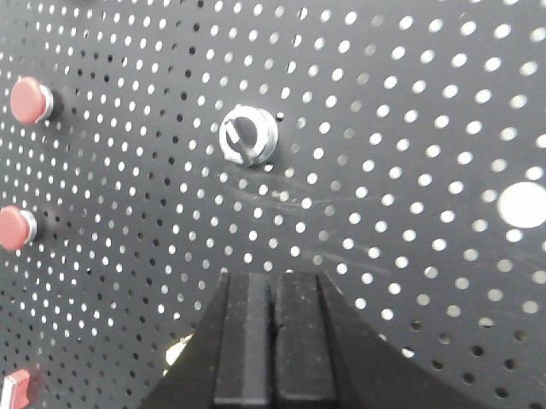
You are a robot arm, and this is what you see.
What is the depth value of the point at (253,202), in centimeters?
29.4cm.
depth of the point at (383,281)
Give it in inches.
10.0in.
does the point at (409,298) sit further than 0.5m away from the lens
No.
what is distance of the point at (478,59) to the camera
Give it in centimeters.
22.7cm.
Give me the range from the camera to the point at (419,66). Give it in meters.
0.240m.
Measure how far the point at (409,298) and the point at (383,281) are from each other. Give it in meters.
0.017m.
